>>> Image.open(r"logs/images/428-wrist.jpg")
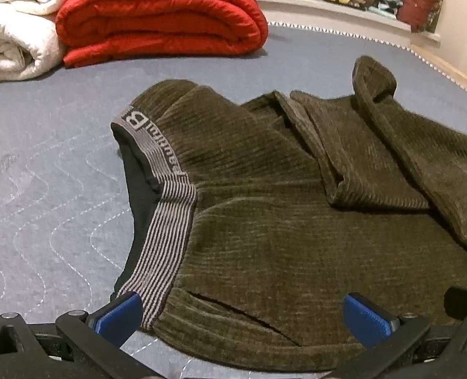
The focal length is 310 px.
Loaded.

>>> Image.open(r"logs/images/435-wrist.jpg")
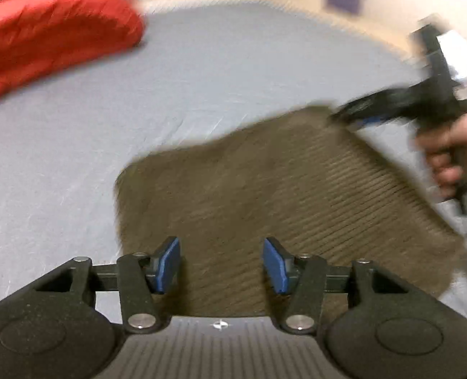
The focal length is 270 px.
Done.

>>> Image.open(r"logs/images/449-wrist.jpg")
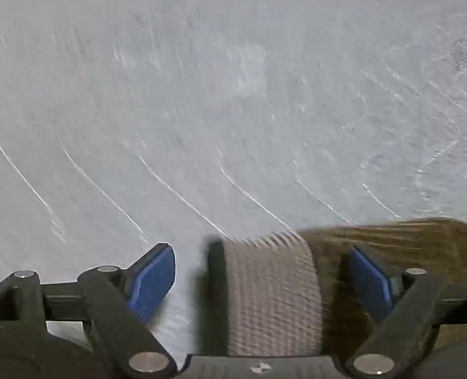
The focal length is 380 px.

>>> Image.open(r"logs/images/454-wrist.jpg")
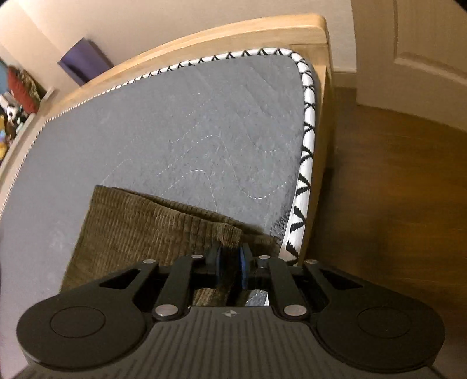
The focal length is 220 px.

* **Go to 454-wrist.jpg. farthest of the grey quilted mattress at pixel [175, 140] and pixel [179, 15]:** pixel [179, 15]
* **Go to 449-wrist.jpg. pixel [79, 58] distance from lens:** 12 inches
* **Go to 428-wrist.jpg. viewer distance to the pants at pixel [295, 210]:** 13 inches
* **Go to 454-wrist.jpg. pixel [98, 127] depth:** 17 inches
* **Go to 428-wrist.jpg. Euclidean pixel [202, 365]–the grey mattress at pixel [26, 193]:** 13 inches
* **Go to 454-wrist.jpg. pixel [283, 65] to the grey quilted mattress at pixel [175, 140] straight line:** 7 inches
